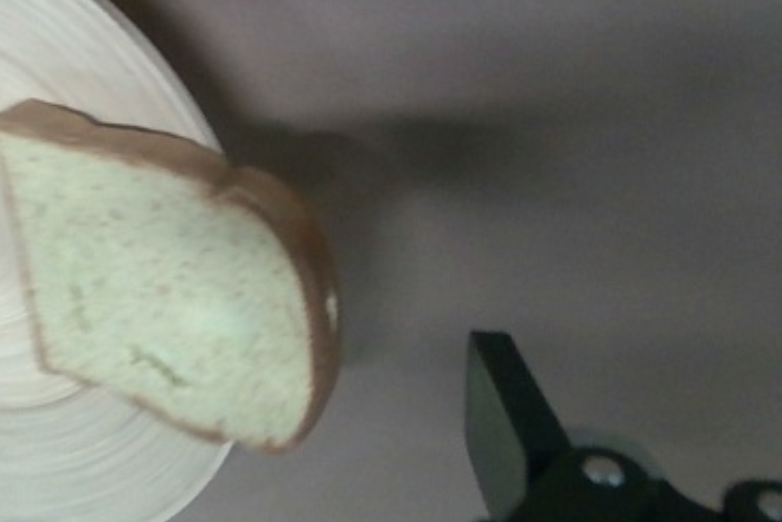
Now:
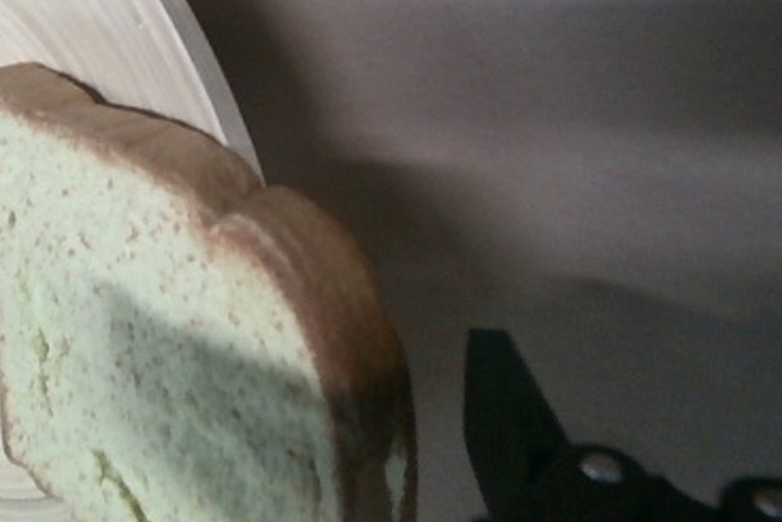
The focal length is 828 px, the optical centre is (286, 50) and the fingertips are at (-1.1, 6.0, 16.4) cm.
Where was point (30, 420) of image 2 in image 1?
[68, 340]
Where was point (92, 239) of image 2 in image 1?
[122, 213]
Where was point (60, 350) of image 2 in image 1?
[94, 287]
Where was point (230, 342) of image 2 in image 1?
[233, 256]
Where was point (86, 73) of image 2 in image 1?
[79, 104]
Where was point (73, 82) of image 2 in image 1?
[70, 111]
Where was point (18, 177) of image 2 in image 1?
[48, 181]
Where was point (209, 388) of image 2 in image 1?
[219, 285]
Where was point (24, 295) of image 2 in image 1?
[56, 258]
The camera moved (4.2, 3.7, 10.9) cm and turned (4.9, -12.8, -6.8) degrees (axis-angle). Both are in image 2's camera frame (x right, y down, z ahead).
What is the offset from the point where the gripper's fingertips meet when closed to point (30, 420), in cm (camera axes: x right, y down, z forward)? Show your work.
Same point in image 1: (68, 340)
Lens distortion: small
Without the rotation = (68, 340) rotated by (-4.9, 12.8, 6.8) degrees = (217, 392)
Parallax in x = 217 - 30 = 187 px
Pixels from centre = 217 - 286 = -69 px
Depth = (focal length · move right - pixels from centre · move ahead) / parallax = (828 · 4.2 - (-69) · 10.9) / 187 = (3477.6 - (-752.1)) / 187 = 4229.7 / 187 = 22.6 cm
Right of the camera = (x - centre x) · depth / focal length = (30 - 286) · 22.6 / 828 = -7.0 cm
Down from the camera = (y - centre y) · depth / focal length = (420 - 50) · 22.6 / 828 = 10.1 cm
Offset = (right, down, depth) - fingertips = (-7.0, 10.1, 22.6) - (-1.1, 6.0, 16.4) = (-5.9, 4.1, 6.2) cm
Is that point where the fingertips would close? no
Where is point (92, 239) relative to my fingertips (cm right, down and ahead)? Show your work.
Same point in image 1: (122, 213)
Lens distortion: small
Without the rotation = (122, 213) rotated by (-4.9, 12.8, 6.8) degrees = (285, 274)
Parallax in x = 285 - 92 = 193 px
Pixels from centre = 285 - 286 = -1 px
Depth = (focal length · move right - pixels from centre · move ahead) / parallax = (828 · 4.2 - (-1) · 10.9) / 193 = (3477.6 - (-10.9)) / 193 = 3488.5 / 193 = 18.1 cm
Right of the camera = (x - centre x) · depth / focal length = (92 - 286) · 18.1 / 828 = -4.2 cm
Down from the camera = (y - centre y) · depth / focal length = (239 - 50) · 18.1 / 828 = 4.1 cm
Offset = (right, down, depth) - fingertips = (-4.2, 4.1, 18.1) - (-1.1, 6.0, 16.4) = (-3.1, -1.9, 1.7) cm
Is that point where the fingertips would close? no
